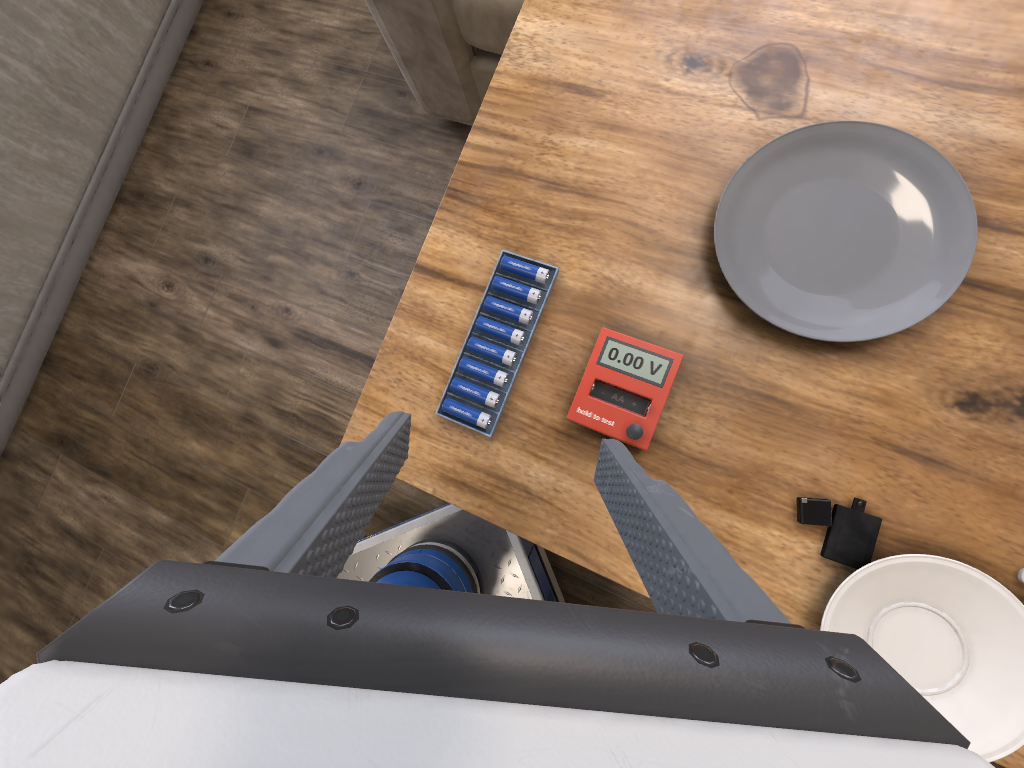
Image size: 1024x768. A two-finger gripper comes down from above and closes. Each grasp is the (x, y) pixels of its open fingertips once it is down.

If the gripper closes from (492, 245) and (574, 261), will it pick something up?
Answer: No

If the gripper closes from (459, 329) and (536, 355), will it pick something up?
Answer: Yes

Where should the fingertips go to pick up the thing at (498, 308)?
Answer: [[458, 327], [537, 356]]

